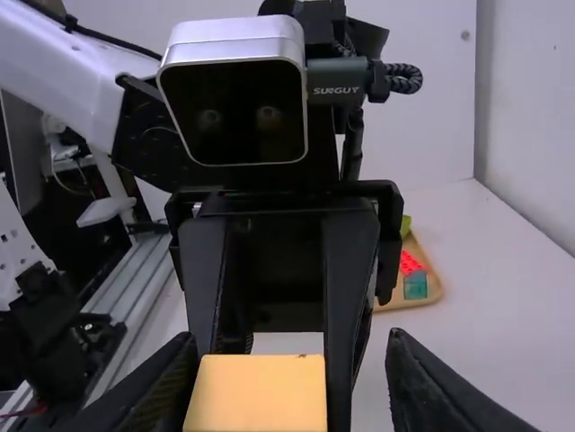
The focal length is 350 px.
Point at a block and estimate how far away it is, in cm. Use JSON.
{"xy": [256, 391], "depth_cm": 8.1}
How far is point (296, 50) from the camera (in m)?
0.10
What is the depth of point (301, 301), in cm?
15.4
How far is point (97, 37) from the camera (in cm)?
23.8
